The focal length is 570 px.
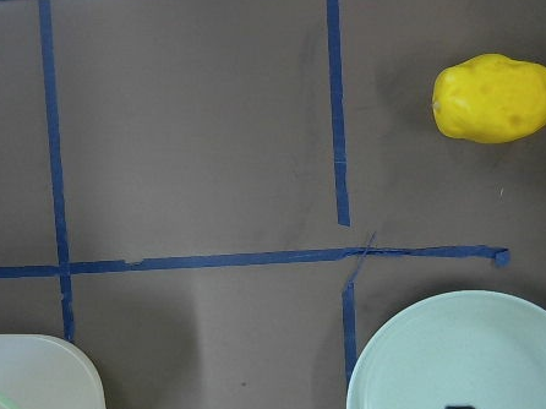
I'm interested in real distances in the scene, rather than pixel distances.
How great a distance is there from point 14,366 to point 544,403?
420 millimetres

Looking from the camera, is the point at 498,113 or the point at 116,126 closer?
the point at 498,113

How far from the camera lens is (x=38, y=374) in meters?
0.401

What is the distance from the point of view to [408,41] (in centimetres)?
47.2

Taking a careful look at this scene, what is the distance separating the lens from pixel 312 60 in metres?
0.476

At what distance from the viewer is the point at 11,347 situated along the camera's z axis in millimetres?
436

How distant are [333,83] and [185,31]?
0.132 m

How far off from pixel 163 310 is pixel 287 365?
0.387 feet

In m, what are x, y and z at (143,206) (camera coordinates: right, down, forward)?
(-0.112, 0.002, 0.487)

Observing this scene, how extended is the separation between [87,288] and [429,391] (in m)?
0.307

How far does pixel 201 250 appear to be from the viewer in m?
0.487

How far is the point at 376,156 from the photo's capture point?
47.7 cm

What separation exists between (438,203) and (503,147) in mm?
69

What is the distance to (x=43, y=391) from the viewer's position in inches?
15.24

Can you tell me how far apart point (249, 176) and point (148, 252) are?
11.0 centimetres

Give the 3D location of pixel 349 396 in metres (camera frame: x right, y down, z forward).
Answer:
(0.063, 0.157, 0.464)

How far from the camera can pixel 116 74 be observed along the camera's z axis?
18.99 inches

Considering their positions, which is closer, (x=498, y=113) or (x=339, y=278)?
(x=498, y=113)

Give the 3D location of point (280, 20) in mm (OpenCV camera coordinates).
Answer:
(6, -153, 475)

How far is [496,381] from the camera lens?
47.5 centimetres

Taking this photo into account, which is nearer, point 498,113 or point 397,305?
point 498,113
